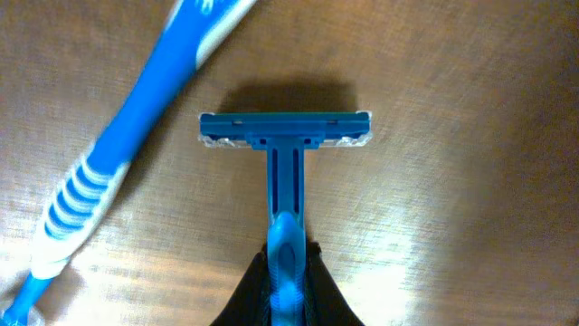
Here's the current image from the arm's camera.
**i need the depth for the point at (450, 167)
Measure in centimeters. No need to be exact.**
9 centimeters.

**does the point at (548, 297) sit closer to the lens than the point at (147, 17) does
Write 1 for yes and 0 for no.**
0

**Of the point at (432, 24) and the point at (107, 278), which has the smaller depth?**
The point at (432, 24).

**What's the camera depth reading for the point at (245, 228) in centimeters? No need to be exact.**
9 centimeters.

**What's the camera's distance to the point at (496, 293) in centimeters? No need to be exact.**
10 centimeters.

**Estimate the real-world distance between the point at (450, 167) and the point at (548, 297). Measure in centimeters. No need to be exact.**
7 centimeters.

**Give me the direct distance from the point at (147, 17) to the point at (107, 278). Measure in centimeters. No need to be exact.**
9 centimeters.

